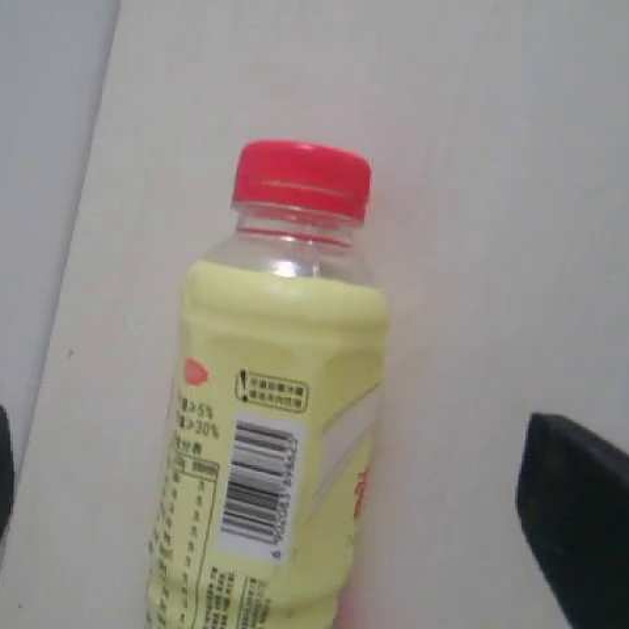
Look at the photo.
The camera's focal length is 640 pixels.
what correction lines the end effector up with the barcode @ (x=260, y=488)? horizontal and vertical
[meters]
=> Left: 0.004 metres, down: 0.036 metres.
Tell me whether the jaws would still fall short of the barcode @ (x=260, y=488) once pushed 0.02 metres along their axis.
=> Yes.
